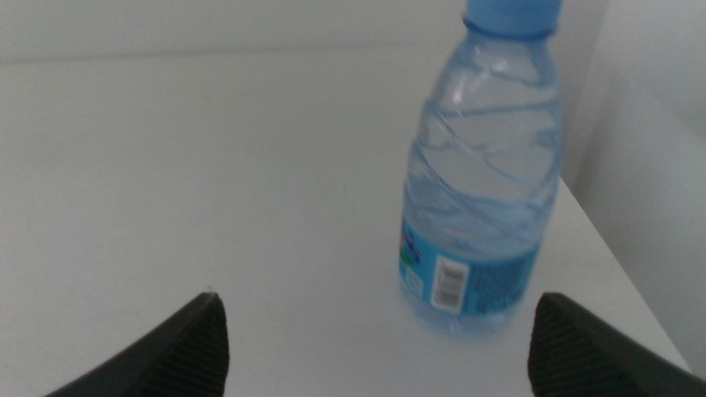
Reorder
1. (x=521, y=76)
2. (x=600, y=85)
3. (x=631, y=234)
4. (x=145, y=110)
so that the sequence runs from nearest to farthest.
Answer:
(x=521, y=76) → (x=145, y=110) → (x=631, y=234) → (x=600, y=85)

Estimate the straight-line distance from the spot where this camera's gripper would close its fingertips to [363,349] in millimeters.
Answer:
134

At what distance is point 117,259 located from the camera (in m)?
0.286

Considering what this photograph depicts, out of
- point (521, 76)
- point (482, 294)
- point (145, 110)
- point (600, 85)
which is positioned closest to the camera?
point (521, 76)

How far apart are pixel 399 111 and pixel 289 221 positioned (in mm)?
162

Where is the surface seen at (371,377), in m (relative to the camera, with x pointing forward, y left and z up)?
(0.235, -0.008, -0.085)

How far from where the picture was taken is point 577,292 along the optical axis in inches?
10.54

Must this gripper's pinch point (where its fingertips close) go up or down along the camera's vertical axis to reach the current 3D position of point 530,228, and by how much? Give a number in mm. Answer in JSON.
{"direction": "up", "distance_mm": 19}

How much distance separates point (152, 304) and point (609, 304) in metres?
0.239

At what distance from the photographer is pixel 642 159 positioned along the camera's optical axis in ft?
1.576

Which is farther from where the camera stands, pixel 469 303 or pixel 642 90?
pixel 642 90

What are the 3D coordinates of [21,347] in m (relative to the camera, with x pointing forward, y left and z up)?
(0.241, 0.160, -0.073)

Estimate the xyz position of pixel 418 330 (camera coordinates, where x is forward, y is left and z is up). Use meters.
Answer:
(0.256, -0.033, -0.068)

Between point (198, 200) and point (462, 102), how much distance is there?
208 mm

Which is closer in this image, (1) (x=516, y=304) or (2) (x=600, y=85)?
(1) (x=516, y=304)

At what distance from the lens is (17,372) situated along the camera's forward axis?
0.231m

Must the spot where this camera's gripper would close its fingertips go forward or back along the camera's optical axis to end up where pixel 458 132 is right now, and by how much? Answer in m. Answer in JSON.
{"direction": "forward", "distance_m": 0.064}

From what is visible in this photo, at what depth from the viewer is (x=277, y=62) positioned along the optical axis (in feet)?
1.609

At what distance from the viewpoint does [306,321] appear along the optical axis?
25.7cm

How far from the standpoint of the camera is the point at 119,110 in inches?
16.21

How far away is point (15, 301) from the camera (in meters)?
0.262

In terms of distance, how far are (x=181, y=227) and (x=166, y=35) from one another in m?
0.274

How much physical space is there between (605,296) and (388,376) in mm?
125

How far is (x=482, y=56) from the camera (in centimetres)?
17.2

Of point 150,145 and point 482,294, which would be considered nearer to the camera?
point 482,294

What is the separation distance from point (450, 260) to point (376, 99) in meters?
0.256

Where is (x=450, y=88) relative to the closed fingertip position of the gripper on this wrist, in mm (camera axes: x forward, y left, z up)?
(64, -29, 71)
